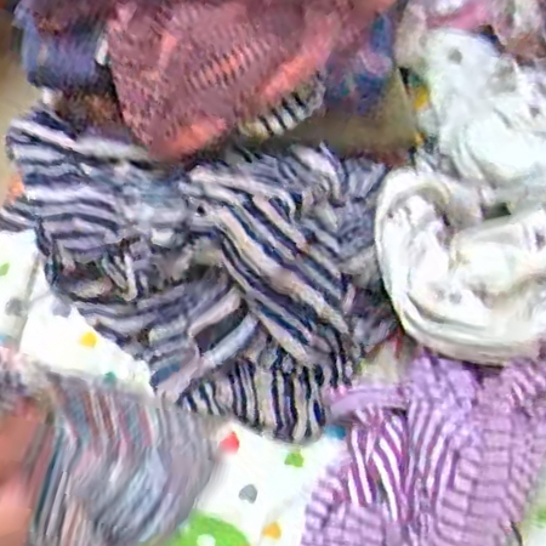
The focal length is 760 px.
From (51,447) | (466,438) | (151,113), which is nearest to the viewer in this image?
(51,447)

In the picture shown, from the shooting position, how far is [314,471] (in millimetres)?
542

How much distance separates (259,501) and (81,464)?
240 mm

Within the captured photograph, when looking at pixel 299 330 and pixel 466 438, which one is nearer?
pixel 466 438

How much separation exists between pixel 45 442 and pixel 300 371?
0.853 feet

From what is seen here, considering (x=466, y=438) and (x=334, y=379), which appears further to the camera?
(x=334, y=379)

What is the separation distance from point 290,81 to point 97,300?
8.51 inches

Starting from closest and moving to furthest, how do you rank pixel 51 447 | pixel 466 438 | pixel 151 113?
pixel 51 447, pixel 466 438, pixel 151 113

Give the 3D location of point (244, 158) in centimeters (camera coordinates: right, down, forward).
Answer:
(-2.1, -8.6, 57.2)

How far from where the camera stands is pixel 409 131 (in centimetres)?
62.5

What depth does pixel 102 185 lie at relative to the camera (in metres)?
0.570

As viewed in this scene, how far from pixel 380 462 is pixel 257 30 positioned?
0.307 meters

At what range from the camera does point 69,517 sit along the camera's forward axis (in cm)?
33.7

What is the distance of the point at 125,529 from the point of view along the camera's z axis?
0.348m

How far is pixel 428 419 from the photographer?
19.88 inches

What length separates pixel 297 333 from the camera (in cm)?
54.6

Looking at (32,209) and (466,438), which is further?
(32,209)

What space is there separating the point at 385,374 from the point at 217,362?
0.128 m

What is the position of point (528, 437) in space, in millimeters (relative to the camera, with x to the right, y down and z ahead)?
(169, 109, 497)

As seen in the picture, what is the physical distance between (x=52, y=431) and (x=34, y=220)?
29.7 centimetres

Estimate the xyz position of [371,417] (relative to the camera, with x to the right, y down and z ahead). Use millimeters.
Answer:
(69, 101, 523)

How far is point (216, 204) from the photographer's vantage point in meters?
0.542

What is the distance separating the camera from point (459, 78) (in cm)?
62.9
